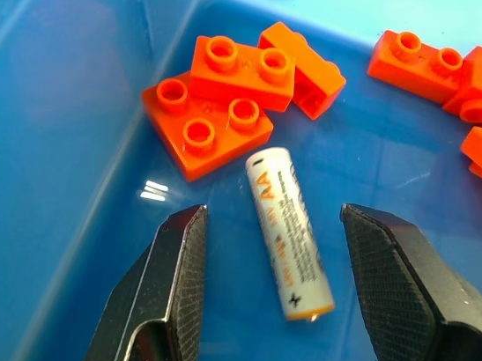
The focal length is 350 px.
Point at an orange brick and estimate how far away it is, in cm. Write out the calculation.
Location: (203, 132)
Endpoints: (162, 139), (238, 98)
Span in pixels = √((238 − 162)² + (139 − 98)²) = 86 px
Physical span ≈ 2.6 cm
Distance = focal length × physical span ÷ span in pixels = 350 × 2.6 ÷ 86 = 10.6 cm
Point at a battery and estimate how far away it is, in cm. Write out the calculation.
Location: (305, 295)
Endpoints: (265, 242), (311, 228)
Span in pixels = √((311 − 265)² + (242 − 228)²) = 48 px
Physical span ≈ 1.4 cm
Distance = focal length × physical span ÷ span in pixels = 350 × 1.4 ÷ 48 = 10.2 cm
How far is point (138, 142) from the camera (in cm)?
11.3
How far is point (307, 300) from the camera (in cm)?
9.4
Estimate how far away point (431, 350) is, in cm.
6.0
